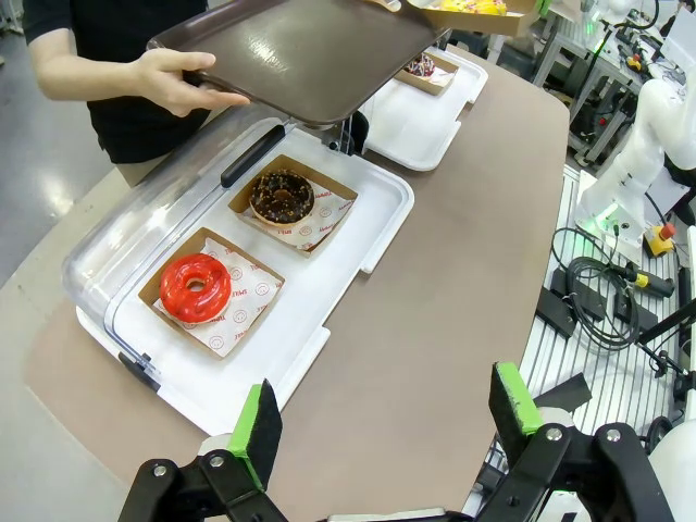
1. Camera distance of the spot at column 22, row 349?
About 1193 mm.
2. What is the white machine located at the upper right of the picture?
A robotic arm
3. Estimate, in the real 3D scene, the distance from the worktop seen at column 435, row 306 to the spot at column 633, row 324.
About 564 mm.
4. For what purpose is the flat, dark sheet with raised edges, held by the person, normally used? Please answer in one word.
Baking
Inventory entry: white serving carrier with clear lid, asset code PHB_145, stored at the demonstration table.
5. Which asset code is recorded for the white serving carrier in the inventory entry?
PHB_145
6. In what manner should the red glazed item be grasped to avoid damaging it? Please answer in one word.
Gently
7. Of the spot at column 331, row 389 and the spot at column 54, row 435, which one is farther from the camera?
The spot at column 54, row 435.
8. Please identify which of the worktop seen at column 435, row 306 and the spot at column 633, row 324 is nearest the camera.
The worktop seen at column 435, row 306.
